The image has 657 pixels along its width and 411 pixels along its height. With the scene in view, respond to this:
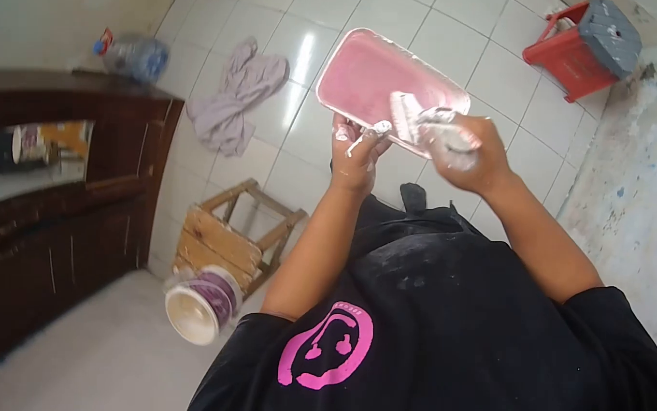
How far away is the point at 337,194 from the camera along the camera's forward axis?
37.8cm

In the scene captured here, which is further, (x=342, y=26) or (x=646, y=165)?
(x=342, y=26)

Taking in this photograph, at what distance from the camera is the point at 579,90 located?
0.877m

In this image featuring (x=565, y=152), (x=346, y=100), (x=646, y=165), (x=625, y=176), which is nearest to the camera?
(x=346, y=100)

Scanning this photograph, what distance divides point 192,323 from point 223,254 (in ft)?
0.787

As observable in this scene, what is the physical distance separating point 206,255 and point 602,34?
1564 millimetres

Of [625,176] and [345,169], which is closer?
[345,169]

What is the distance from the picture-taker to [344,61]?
0.381m

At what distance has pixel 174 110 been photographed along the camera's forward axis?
133.7 centimetres

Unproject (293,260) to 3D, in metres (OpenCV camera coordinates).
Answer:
(-0.046, 0.071, 0.382)

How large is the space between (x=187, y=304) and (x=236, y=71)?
3.434 feet

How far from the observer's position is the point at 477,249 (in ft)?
1.101

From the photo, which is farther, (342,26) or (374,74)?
(342,26)

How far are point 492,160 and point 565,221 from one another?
122.0 cm

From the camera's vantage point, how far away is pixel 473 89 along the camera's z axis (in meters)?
1.131

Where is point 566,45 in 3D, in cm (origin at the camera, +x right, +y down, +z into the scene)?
(90.8, -66.3, 76.6)

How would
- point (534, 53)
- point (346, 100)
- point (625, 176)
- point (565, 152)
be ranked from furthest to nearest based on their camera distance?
1. point (565, 152)
2. point (534, 53)
3. point (625, 176)
4. point (346, 100)

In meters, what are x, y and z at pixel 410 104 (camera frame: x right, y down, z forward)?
(0.099, -0.126, 0.345)

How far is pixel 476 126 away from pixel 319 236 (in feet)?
0.752

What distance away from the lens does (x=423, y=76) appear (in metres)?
0.390

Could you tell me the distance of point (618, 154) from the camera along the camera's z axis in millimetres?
800

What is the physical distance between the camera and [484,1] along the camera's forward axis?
39.38 inches

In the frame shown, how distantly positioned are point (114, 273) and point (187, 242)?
847mm
